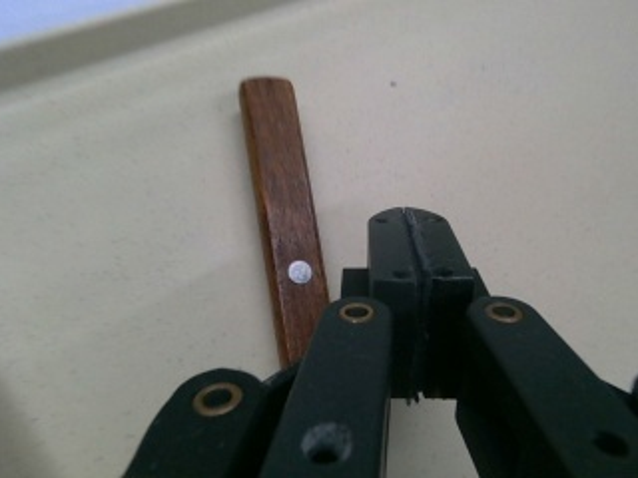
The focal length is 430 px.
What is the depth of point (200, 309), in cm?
11.0
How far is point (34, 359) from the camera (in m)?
0.10
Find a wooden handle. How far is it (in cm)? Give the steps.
Position in the image: (266, 94)
Opposite edges: (261, 223), (314, 215)
Size in pixels = sqrt((314 - 261)^2 + (223 - 215)^2) = 54 px
Physical size: about 1.5 cm
Distance from the camera = focal length * physical size / size in pixels = 430 * 1.5 / 54 = 11.9 cm
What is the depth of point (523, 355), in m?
0.06
